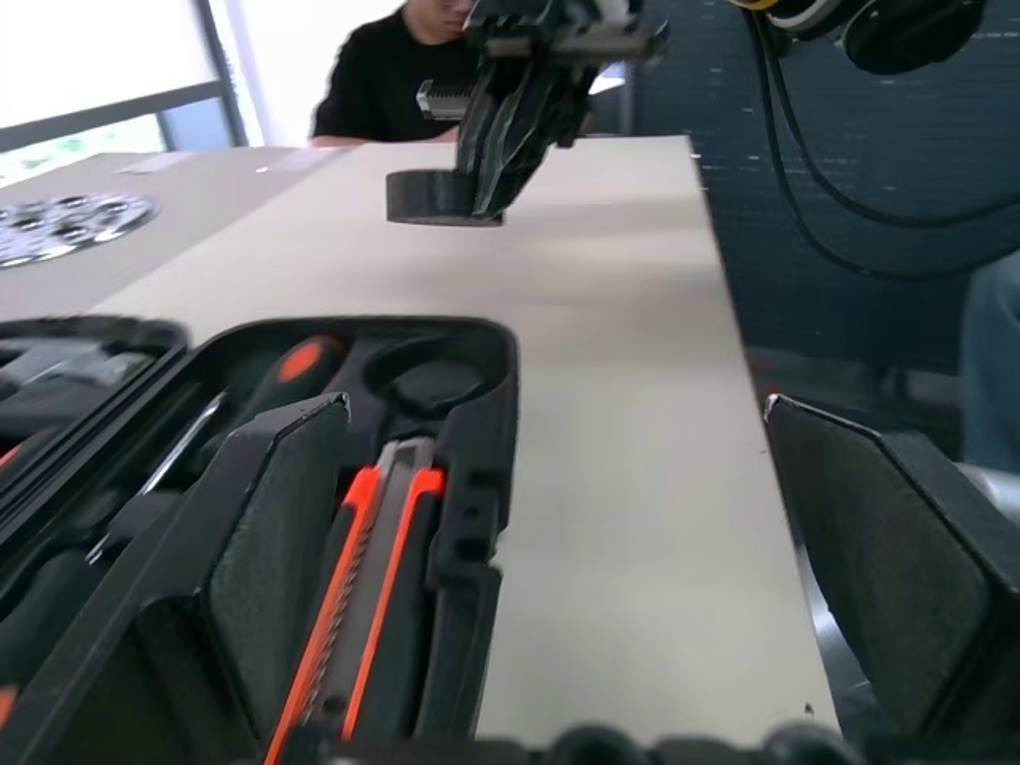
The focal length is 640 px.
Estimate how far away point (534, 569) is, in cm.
18.8
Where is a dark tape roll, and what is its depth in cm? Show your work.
Pixel: (426, 198)
Edge pixels: (444, 171), (444, 225)
Apparent size = 225 − 171 = 54 px
Actual size ≈ 2.5 cm
Depth = focal length × actual size ÷ apparent size = 640 × 2.5 ÷ 54 = 29.6 cm
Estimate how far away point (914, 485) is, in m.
0.07
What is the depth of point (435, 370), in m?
0.26
